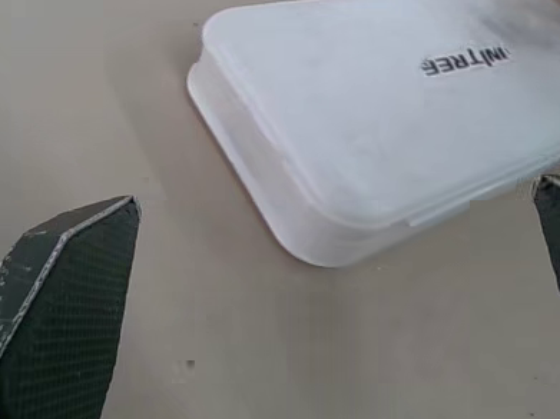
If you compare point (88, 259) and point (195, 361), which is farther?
point (195, 361)

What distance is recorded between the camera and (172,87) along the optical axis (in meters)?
0.183

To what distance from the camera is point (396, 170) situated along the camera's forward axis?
157 mm

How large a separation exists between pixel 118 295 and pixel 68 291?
1.8 cm

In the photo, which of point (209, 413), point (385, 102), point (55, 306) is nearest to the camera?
point (55, 306)

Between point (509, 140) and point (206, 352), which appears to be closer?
point (206, 352)

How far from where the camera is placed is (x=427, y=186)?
157mm

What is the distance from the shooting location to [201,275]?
0.492 feet

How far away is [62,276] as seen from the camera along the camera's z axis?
0.071m

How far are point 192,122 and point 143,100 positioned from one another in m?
0.017

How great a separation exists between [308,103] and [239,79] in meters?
0.021

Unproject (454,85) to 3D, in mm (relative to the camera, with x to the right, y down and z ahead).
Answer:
(59, -42, 187)

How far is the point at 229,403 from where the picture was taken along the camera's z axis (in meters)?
0.132

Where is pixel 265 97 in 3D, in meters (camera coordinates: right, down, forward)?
(-0.004, -0.031, 0.157)

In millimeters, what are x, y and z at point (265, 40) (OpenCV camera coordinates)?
(-4, -51, 169)

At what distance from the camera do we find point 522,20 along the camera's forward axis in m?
0.233

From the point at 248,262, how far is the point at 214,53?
6.1cm

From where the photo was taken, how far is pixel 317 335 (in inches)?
6.00

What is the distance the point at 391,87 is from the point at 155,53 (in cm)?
8.0

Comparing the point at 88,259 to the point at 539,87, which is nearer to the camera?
the point at 88,259

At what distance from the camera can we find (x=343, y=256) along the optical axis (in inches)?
6.38

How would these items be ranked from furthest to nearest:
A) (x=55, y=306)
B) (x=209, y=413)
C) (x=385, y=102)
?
(x=385, y=102)
(x=209, y=413)
(x=55, y=306)

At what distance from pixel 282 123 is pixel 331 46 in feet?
0.130
